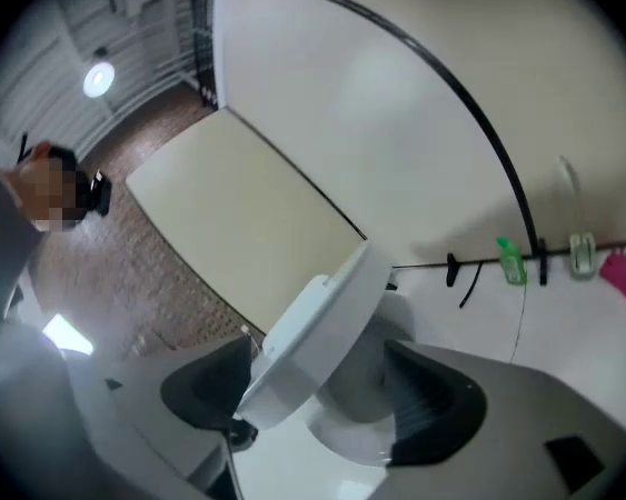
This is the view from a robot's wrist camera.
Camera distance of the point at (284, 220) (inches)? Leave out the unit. 39.1
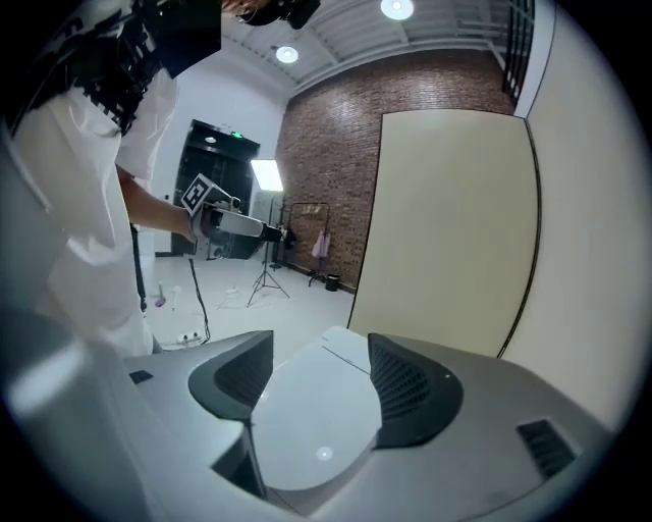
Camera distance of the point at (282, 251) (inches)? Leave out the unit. 142.3
